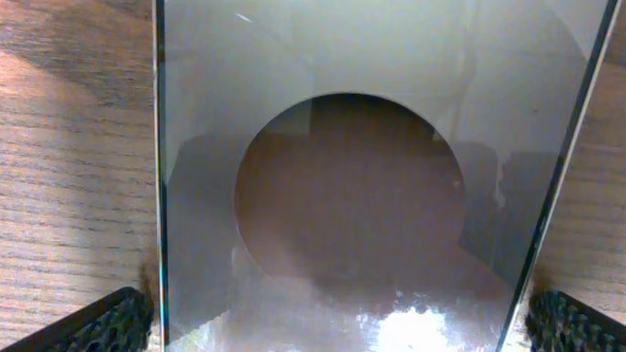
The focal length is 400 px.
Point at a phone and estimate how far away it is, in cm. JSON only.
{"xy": [376, 77], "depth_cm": 7.1}
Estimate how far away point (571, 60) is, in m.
0.071
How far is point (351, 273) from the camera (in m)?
0.085
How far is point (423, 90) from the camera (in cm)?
7.2
